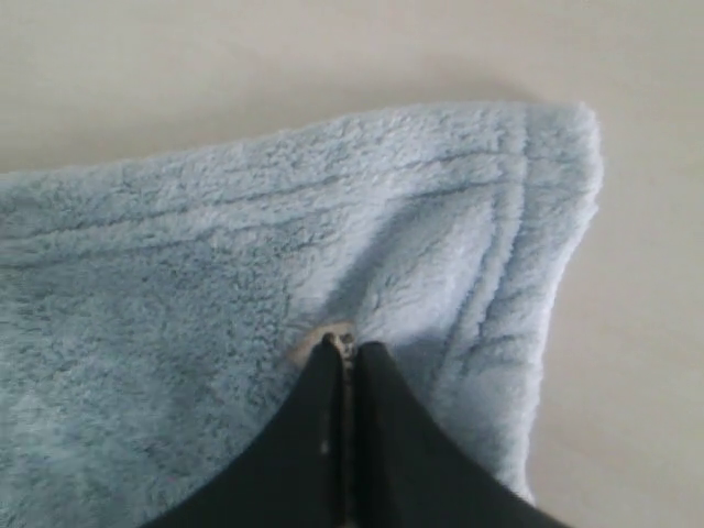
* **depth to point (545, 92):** 13 centimeters
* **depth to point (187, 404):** 13 centimeters
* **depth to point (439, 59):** 14 centimeters
